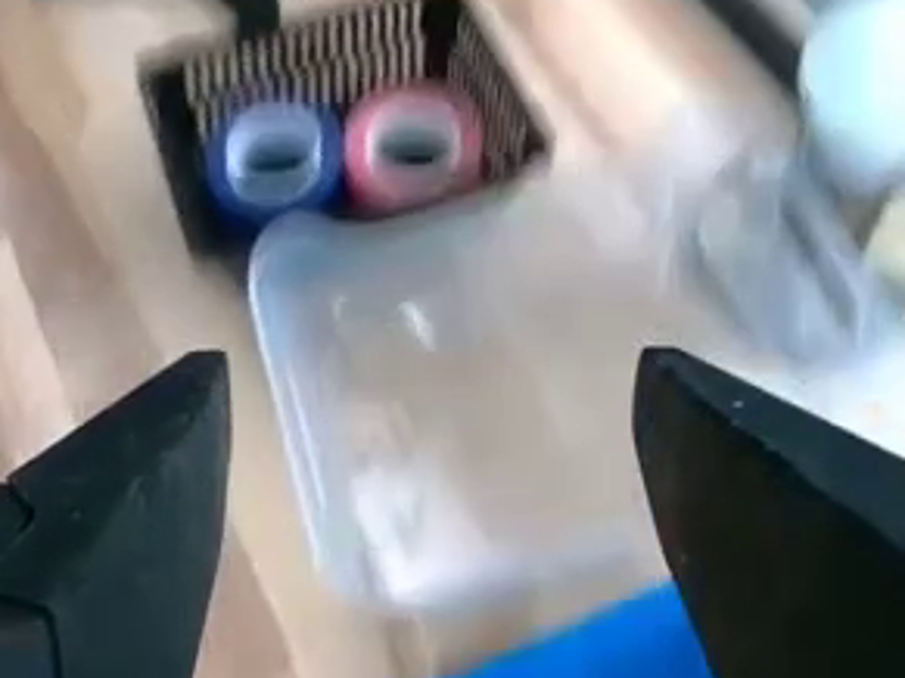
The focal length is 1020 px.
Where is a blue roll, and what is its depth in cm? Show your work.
Pixel: (275, 147)
Edge pixels: (206, 167), (340, 167)
Apparent size = 340 - 206 = 134 px
Real size ≈ 6.0 cm
Depth = focal length × real size / apparent size = 1020 × 6.0 / 134 = 45.7 cm
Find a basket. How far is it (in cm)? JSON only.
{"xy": [399, 38], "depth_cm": 48.2}
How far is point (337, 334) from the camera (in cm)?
43.2
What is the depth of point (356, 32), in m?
0.472
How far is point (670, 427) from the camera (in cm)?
9.7
